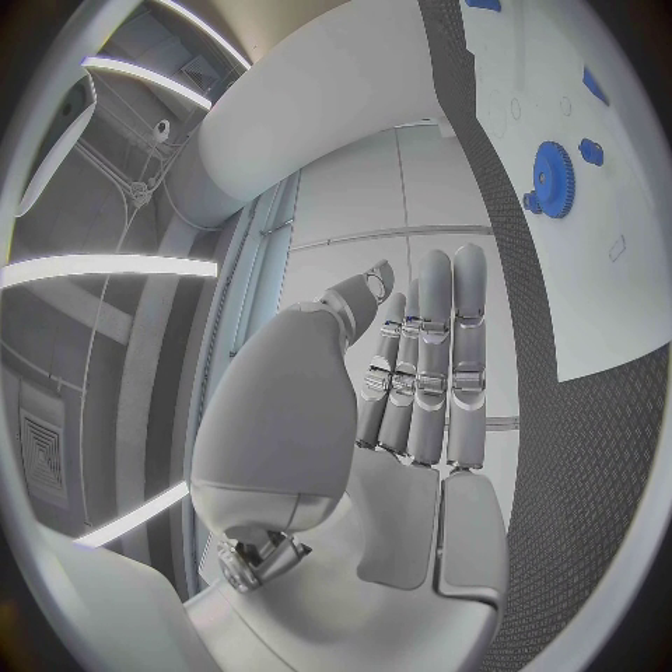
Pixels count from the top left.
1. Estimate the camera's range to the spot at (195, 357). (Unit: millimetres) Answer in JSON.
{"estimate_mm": 1378}
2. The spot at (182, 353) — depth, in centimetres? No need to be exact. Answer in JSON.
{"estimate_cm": 144}
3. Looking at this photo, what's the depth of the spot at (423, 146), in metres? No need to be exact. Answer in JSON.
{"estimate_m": 1.23}
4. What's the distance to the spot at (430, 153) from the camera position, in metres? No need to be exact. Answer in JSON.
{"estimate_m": 1.19}
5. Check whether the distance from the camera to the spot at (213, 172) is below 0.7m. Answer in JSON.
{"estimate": false}
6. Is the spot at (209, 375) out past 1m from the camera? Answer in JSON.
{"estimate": true}
